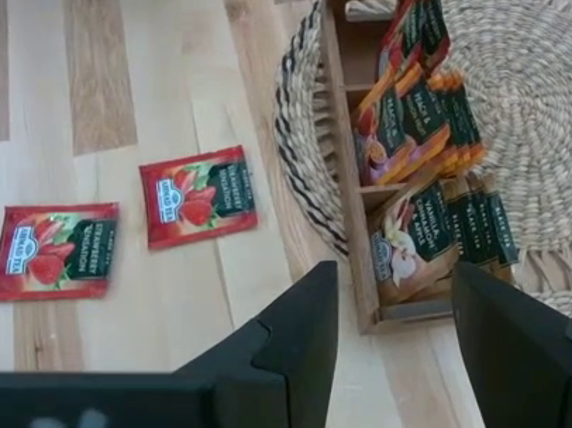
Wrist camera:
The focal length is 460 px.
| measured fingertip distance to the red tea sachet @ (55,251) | 28.7 cm. |
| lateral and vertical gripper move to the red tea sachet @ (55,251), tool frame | Left 21.0 cm and down 8.4 cm. |
